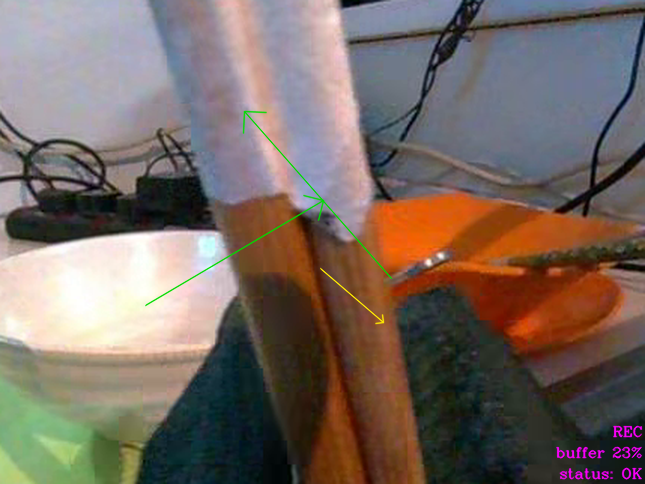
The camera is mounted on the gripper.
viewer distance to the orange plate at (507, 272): 28 cm
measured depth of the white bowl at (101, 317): 29 cm
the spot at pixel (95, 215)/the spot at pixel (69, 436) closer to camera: the spot at pixel (69, 436)
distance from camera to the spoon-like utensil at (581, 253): 26 cm
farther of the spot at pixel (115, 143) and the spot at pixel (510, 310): the spot at pixel (115, 143)
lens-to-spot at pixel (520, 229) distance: 41 cm
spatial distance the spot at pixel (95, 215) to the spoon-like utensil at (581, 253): 45 cm
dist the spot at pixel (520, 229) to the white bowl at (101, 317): 27 cm
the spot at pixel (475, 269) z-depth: 28 cm
